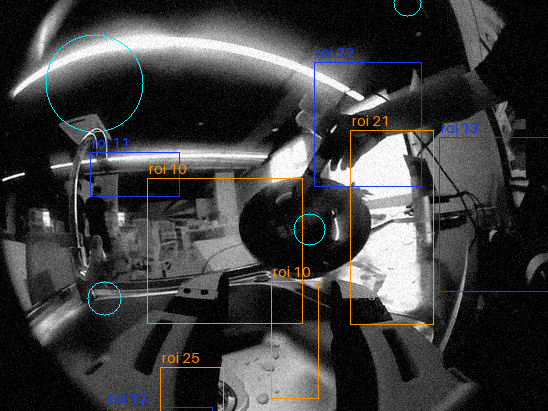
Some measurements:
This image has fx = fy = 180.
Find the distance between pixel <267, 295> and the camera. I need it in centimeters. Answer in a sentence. I'd say 31.6 centimeters.
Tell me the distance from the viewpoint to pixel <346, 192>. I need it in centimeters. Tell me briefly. Close to 30.3 centimeters.
